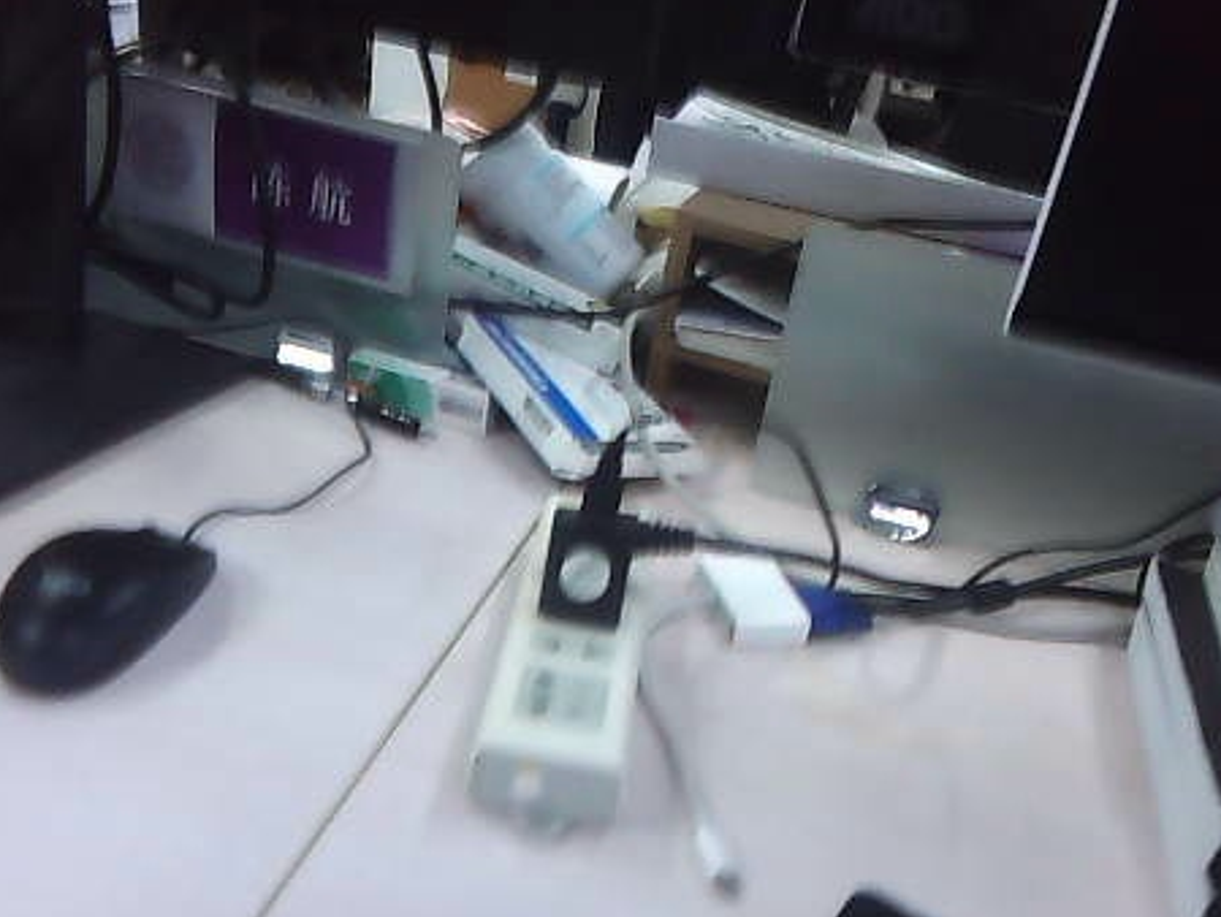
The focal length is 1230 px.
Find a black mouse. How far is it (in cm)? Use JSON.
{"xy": [90, 600], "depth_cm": 49.2}
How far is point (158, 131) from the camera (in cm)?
73.1
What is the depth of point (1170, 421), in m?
0.651
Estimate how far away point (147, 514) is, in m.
0.612
